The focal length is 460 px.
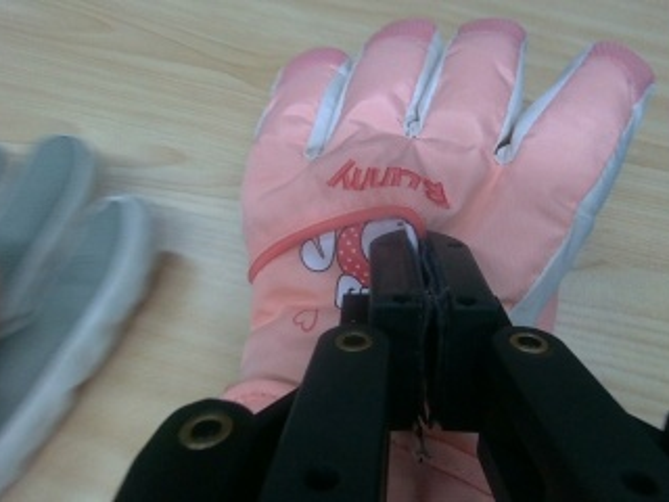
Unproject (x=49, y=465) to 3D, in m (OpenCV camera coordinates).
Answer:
(-0.090, 0.068, 0.150)

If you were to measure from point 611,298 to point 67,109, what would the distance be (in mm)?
246

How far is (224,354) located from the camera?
0.540 feet

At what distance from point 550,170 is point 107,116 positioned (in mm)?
188

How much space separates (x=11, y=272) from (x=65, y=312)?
22mm

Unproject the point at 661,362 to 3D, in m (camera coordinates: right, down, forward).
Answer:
(0.123, 0.042, 0.160)

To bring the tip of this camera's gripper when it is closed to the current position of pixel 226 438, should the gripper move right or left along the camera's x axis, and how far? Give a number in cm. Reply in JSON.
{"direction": "left", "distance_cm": 3.1}

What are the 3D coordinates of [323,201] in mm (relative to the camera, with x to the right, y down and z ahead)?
(-3, -13, 117)

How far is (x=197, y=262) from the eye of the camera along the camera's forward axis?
17.9cm

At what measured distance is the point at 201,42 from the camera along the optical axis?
229 mm

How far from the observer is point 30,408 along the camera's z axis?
0.449 ft

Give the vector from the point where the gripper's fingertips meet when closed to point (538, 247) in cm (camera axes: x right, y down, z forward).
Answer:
(3.4, -0.9, 0.0)

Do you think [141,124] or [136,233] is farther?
[141,124]

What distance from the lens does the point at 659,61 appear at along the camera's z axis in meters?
0.227

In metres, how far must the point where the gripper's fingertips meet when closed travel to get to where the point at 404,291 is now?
0.029

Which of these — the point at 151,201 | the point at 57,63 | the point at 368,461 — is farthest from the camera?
the point at 57,63

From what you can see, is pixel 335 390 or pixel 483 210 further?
pixel 483 210

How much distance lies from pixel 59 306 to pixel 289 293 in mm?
79

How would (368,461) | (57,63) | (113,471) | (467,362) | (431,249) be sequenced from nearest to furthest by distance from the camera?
(368,461), (467,362), (431,249), (113,471), (57,63)

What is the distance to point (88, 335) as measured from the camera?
0.475ft

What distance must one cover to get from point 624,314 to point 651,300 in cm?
1.4

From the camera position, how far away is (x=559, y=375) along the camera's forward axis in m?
0.063

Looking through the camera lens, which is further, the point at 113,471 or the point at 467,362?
the point at 113,471

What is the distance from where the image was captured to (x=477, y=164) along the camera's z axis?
0.119 meters

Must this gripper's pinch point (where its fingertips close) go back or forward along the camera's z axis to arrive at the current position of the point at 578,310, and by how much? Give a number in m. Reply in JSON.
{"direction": "forward", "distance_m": 0.058}

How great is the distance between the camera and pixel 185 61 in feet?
0.736
